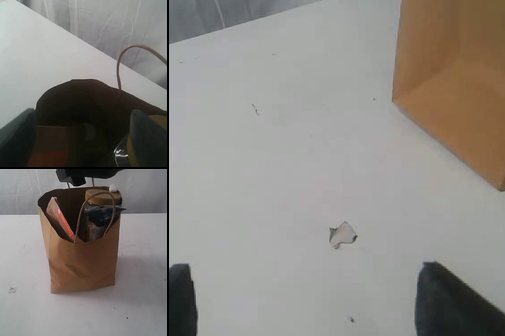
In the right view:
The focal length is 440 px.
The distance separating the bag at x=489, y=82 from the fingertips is 23.0 cm.
